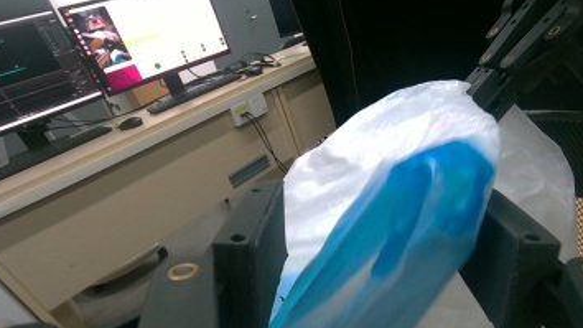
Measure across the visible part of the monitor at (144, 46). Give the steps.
Physical span ~ 59.4 cm
Endpoints: (87, 59), (220, 30)
Apparent span = sqrt((220 - 87)**2 + (59 - 30)**2) = 136 px
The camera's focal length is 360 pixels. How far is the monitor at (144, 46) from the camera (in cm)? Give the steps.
Depth = focal length * physical span / apparent span = 360 * 59.4 / 136 = 157.2 cm
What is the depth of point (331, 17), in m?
1.375
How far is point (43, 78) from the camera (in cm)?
135.9
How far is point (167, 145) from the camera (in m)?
1.357
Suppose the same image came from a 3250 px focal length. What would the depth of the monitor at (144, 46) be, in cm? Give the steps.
Depth = focal length * physical span / apparent span = 3250 * 59.4 / 136 = 1419.5 cm
